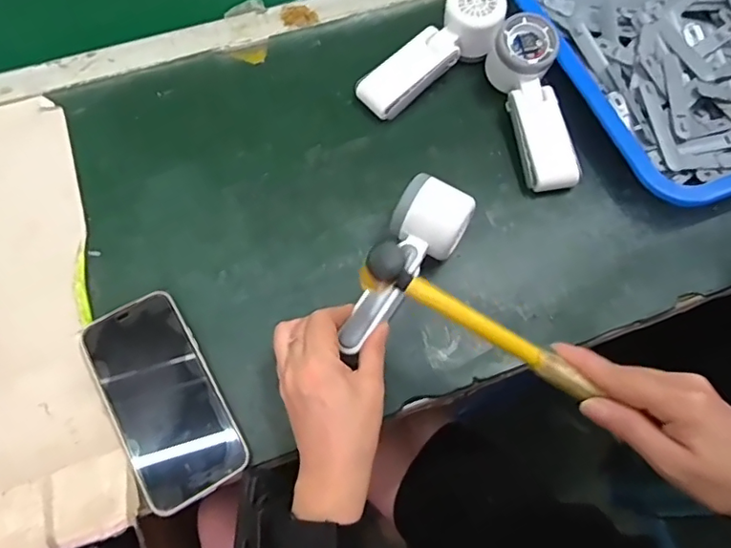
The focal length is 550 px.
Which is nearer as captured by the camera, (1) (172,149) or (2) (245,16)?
(1) (172,149)

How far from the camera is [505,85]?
54.2 centimetres

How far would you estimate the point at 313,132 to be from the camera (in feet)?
1.728

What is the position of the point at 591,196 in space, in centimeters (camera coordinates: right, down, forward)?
(20.8, -7.2, 50.5)

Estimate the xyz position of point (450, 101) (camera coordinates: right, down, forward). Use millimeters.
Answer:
(85, -173, 550)

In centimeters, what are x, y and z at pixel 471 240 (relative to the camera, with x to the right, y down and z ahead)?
(9.4, -3.0, 48.6)

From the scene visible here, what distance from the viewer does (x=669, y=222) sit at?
1.620 ft

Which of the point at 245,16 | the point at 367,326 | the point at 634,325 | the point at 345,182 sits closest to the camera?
the point at 367,326

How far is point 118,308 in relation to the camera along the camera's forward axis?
1.479 ft

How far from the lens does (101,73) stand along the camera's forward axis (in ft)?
1.807

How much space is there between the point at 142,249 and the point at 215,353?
118mm

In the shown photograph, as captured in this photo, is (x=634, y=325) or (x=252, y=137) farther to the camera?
(x=252, y=137)

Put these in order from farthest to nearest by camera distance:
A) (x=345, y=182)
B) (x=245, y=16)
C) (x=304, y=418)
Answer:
(x=245, y=16) → (x=345, y=182) → (x=304, y=418)

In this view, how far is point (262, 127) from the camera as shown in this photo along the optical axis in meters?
0.531

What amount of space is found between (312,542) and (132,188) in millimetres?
345

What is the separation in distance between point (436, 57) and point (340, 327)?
29.2cm

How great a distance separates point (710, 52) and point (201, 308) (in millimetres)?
524

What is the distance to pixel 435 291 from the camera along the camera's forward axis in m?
0.347

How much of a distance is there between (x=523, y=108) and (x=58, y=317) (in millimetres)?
446

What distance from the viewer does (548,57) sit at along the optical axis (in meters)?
0.506

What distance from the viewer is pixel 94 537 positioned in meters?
0.391

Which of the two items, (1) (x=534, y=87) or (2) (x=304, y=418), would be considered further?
(1) (x=534, y=87)

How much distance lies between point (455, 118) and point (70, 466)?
446 mm
